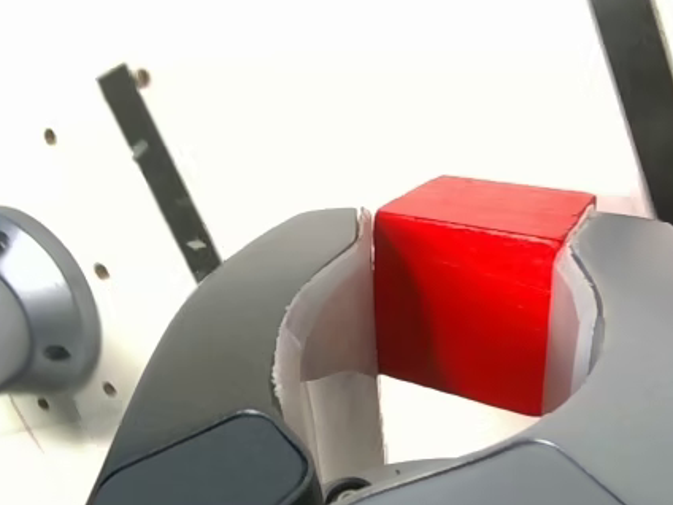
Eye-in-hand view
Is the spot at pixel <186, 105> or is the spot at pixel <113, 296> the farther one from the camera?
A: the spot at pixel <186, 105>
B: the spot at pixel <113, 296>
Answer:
B
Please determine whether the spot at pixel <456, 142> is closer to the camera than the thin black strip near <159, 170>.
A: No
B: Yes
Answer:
B
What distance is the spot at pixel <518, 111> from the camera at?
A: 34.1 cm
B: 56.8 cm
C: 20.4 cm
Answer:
C
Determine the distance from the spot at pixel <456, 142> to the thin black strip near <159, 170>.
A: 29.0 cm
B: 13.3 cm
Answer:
B
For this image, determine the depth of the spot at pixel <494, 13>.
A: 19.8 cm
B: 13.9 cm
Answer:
A
